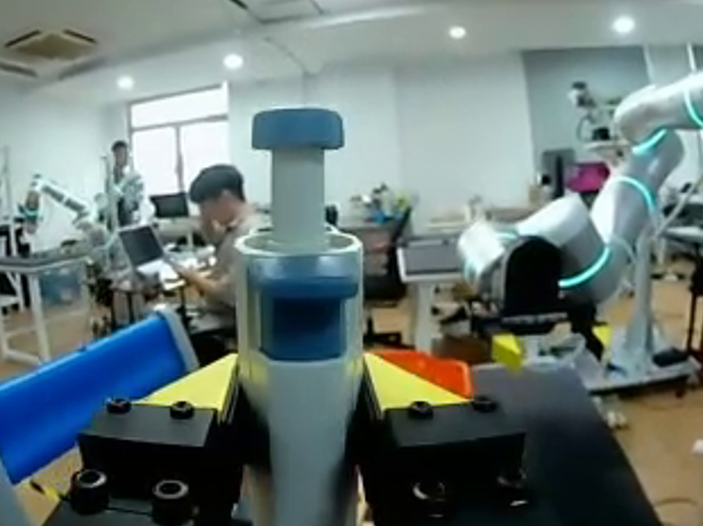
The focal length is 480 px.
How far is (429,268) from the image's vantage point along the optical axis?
2.133 m

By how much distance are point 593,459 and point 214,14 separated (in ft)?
13.291

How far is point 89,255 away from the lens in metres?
2.882

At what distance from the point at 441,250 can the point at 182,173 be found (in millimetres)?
4399

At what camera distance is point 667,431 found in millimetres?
1712

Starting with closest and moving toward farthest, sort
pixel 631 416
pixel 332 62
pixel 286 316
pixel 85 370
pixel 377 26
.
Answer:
1. pixel 286 316
2. pixel 85 370
3. pixel 631 416
4. pixel 377 26
5. pixel 332 62

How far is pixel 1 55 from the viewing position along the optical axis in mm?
3339

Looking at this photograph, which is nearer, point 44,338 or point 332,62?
point 44,338

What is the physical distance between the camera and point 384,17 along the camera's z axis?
3.760m

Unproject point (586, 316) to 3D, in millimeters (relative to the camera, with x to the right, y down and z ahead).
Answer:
(259, 67, 490)

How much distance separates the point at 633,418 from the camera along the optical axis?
1.897 metres

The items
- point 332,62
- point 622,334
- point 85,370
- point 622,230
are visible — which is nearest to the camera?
point 85,370

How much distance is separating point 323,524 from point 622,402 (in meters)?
2.493

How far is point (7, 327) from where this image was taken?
3517mm

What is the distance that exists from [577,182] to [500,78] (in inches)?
58.84

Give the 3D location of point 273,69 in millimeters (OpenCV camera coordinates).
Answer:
(-865, -2175, 5072)

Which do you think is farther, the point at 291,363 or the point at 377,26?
the point at 377,26

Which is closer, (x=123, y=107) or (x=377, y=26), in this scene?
(x=377, y=26)

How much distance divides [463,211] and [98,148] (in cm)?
470.1

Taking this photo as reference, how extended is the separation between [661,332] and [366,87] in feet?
13.671

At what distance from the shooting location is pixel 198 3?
3.221m

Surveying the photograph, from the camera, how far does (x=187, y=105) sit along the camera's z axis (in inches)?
223.67

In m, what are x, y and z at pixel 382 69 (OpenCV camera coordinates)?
(0.388, -2.225, 5.268)
